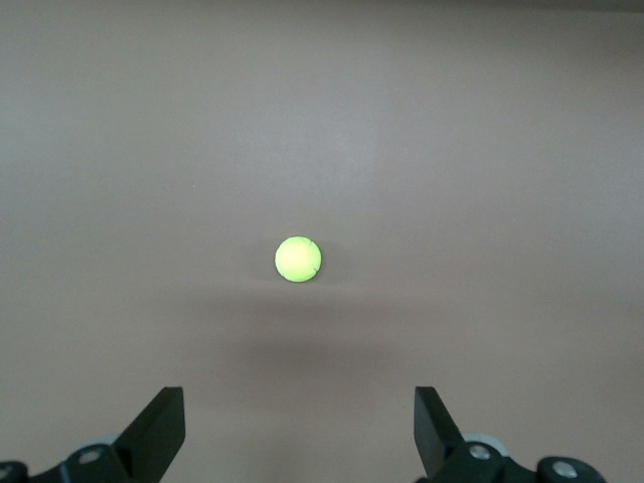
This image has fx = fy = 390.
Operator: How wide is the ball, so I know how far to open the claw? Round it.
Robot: 7 centimetres.
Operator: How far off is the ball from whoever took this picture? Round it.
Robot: 55 centimetres.
